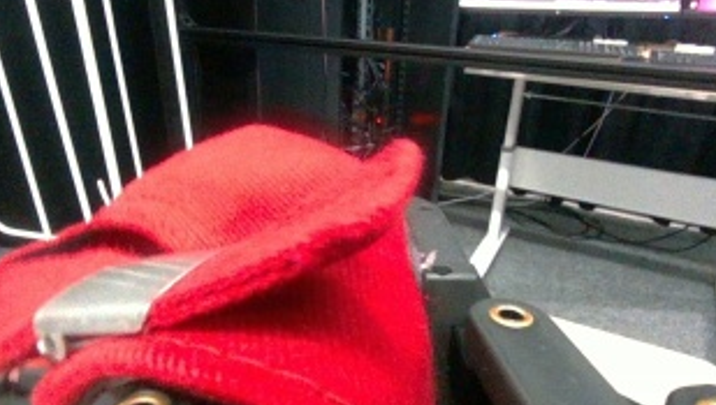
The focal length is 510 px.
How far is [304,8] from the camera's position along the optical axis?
1.640 meters

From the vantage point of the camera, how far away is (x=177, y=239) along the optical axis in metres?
0.081

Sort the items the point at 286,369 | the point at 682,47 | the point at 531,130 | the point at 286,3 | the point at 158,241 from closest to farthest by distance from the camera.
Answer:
the point at 286,369 → the point at 158,241 → the point at 682,47 → the point at 286,3 → the point at 531,130

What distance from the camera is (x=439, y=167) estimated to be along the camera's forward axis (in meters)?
1.806

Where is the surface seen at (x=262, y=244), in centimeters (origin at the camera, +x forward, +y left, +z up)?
(6.7, 1.3, -0.6)

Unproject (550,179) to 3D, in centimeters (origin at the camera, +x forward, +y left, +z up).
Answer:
(176.6, -65.5, 7.9)

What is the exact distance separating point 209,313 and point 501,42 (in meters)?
1.555

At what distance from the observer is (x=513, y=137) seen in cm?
171.9

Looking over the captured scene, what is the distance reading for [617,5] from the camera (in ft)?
4.774

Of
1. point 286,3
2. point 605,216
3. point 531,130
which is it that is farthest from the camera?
point 605,216

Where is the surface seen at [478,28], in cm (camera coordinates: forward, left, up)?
(162.7, -37.8, 54.9)

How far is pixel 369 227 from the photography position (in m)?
0.067

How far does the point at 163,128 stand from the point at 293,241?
1.744m

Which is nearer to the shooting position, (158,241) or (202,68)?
(158,241)

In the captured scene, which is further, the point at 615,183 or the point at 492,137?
the point at 492,137

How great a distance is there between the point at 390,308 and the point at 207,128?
186.9cm

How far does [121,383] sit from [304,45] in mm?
1342

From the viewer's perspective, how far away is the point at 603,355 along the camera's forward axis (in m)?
0.544

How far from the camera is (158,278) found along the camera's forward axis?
6.8 cm

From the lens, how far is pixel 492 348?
0.068m

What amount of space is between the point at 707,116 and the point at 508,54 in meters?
0.994

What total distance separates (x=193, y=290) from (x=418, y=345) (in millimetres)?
33

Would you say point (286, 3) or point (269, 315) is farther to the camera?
point (286, 3)
